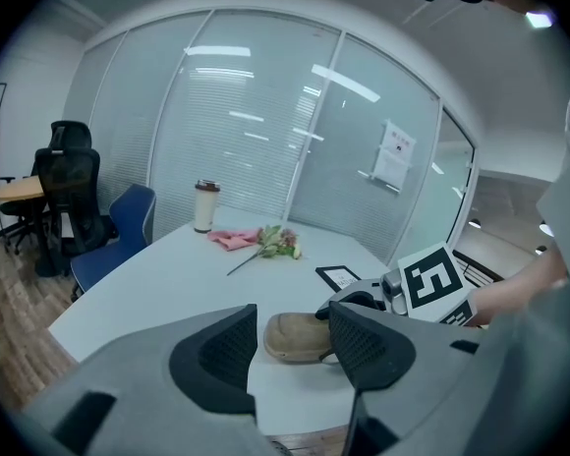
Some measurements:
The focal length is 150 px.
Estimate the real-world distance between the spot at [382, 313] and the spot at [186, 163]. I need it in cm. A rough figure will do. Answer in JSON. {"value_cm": 121}
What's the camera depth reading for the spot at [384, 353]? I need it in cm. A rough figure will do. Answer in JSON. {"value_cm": 4}
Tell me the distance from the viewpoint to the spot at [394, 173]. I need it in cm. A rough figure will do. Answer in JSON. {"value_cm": 99}
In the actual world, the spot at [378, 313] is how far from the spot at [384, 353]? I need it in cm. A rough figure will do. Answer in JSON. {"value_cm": 3}
